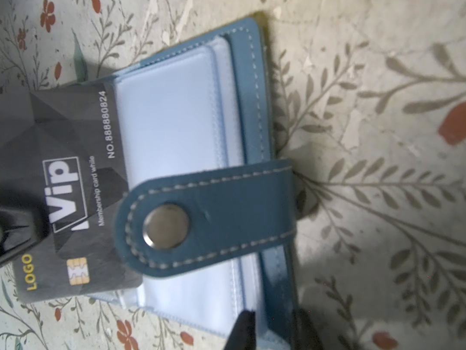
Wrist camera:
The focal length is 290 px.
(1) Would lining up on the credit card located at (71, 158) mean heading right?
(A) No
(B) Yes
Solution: A
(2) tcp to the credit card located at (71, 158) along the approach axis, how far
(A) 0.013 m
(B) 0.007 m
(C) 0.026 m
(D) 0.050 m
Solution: D
